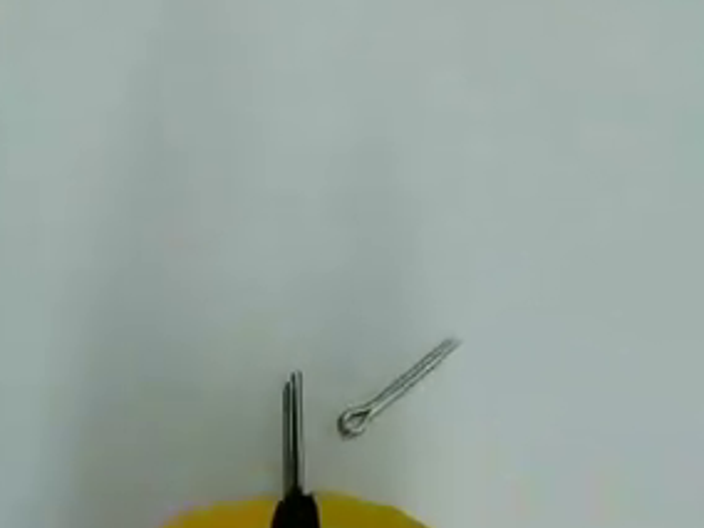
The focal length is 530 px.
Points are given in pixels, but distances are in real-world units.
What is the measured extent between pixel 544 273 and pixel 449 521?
0.255ft

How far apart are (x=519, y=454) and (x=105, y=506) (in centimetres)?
11.1

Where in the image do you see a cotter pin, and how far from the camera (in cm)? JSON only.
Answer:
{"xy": [291, 420], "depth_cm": 12.6}

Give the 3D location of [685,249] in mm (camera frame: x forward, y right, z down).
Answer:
(174, 130, -6)

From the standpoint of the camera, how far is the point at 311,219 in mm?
144

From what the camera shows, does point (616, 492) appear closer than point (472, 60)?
Yes

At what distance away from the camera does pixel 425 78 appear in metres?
0.17

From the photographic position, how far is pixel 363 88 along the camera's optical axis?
0.532 feet

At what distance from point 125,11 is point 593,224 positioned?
0.18 meters

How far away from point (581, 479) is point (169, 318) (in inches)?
5.01

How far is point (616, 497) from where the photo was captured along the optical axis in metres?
0.14

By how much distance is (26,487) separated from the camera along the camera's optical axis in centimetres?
10.6

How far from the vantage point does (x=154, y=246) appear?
0.436 feet

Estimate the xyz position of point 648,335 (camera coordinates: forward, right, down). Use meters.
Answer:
(0.158, 0.102, 0.024)

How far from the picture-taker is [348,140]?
0.508 ft

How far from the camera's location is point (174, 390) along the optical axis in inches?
4.83

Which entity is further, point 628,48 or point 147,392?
point 628,48
